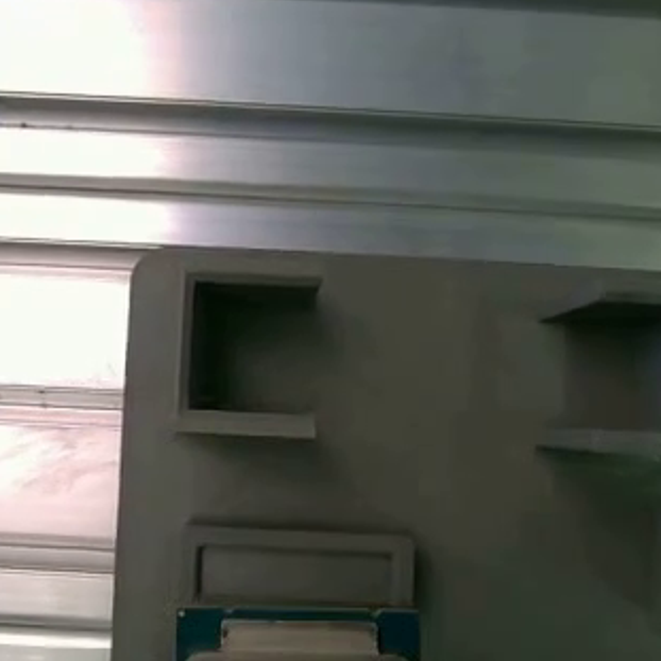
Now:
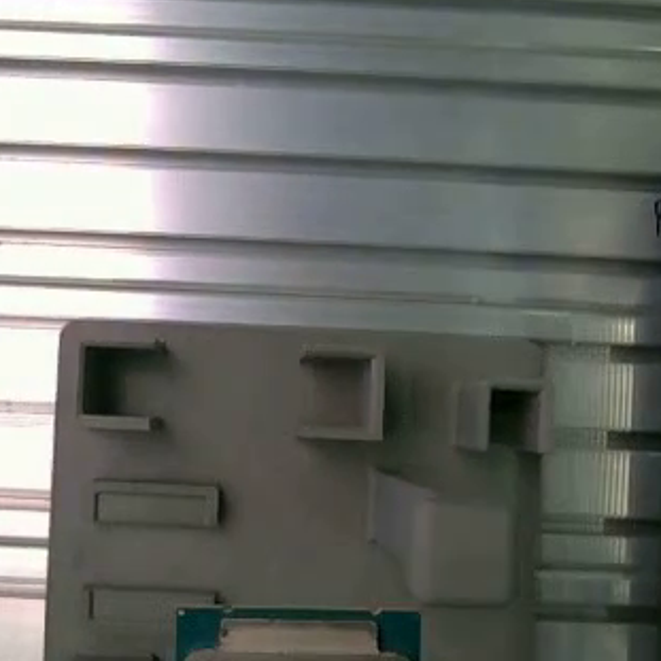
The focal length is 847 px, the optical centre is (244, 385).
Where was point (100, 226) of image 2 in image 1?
[198, 95]
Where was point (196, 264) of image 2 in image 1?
[358, 159]
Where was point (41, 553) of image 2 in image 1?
[99, 642]
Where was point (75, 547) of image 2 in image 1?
[159, 635]
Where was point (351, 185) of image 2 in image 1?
[613, 31]
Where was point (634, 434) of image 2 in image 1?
out of view
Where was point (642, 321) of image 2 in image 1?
out of view
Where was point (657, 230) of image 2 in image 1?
out of view
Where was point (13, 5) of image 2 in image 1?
out of view
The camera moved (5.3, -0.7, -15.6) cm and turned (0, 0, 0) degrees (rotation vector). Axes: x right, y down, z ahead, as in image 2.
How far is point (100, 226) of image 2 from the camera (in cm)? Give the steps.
In image 1: (198, 95)
Lens distortion: small
Without the rotation = (198, 95) rotated by (0, 0, 0) degrees = (198, 95)
Disparity in y = 95 - 226 = -131 px
Pixels from centre = 95 - 385 = -290 px
Depth = (focal length * move down - pixels from centre * move ahead) / disparity = (847 * (-0.7) - (-290) * (-15.6)) / (-131) = (-592.9 - 4524) / (-131) = -5116.9 / (-131) = 39.1 cm
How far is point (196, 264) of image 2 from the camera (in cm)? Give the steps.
In image 1: (358, 159)
Lens distortion: small
Without the rotation = (358, 159) rotated by (0, 0, 0) degrees = (358, 159)
Disparity in x = 358 - 196 = 162 px
Pixels from centre = 358 - 244 = 114 px
Depth = (focal length * move right - pixels from centre * move ahead) / disparity = (847 * 5.3 - 114 * (-15.6)) / 162 = (4489.1 - (-1778.4)) / 162 = 6267.5 / 162 = 38.7 cm
